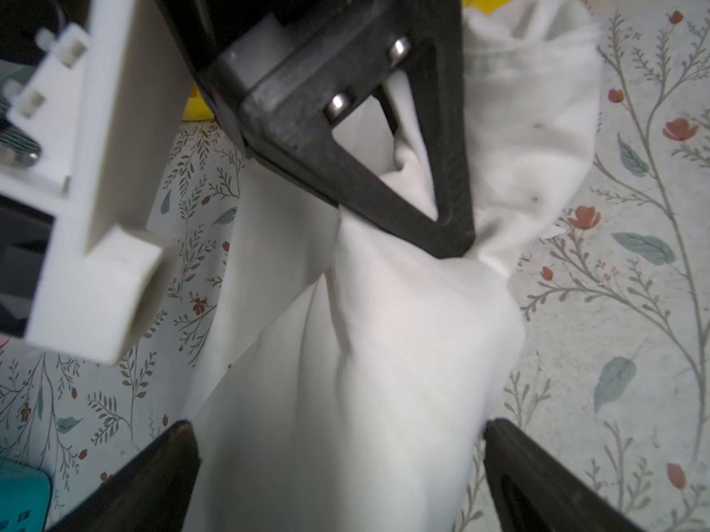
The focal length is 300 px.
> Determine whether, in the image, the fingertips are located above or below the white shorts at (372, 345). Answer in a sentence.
In the image, the fingertips are below the white shorts at (372, 345).
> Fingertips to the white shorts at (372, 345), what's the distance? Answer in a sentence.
The Euclidean distance from the gripper fingertips to the white shorts at (372, 345) is 3.8 cm.
